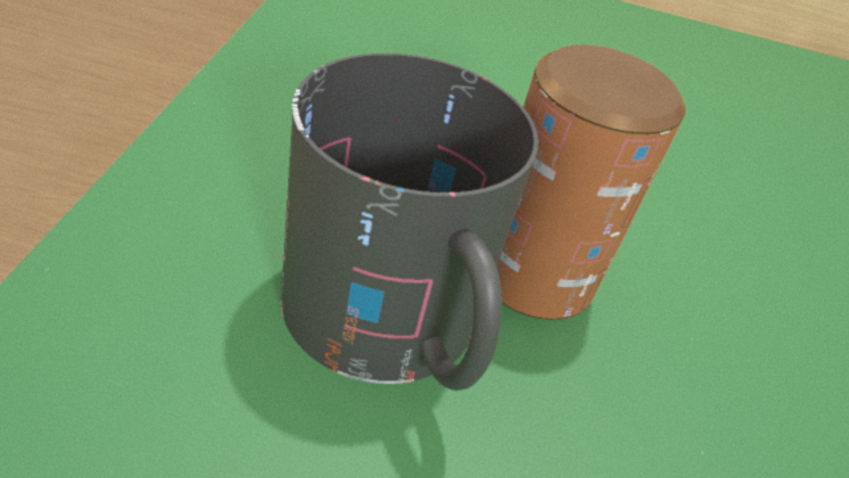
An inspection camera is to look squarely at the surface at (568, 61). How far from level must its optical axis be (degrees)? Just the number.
90

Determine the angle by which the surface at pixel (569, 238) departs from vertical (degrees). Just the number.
0

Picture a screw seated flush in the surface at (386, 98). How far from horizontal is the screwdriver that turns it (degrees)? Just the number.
0

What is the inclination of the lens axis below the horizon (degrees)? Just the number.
42

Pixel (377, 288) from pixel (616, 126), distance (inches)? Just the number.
4.4

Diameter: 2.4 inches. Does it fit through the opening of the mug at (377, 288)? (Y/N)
Y

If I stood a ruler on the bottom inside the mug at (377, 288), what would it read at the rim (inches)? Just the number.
4.1

